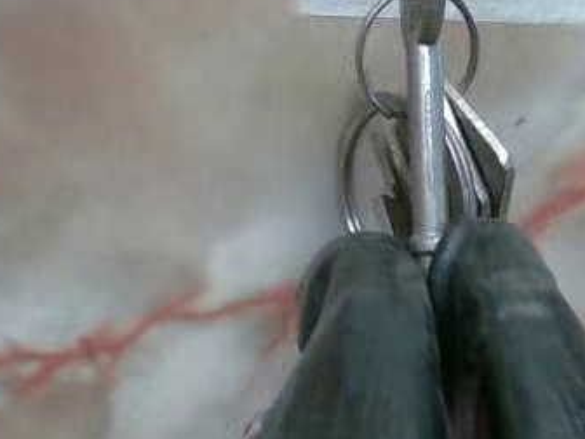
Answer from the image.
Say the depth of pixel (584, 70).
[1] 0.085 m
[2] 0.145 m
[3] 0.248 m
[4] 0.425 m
2
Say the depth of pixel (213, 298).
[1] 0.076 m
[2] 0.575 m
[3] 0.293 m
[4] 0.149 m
4
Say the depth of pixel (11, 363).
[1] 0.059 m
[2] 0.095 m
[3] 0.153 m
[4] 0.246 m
3
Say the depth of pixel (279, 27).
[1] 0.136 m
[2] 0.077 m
1
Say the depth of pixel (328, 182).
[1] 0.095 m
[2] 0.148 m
2
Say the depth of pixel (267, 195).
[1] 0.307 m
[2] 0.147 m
2
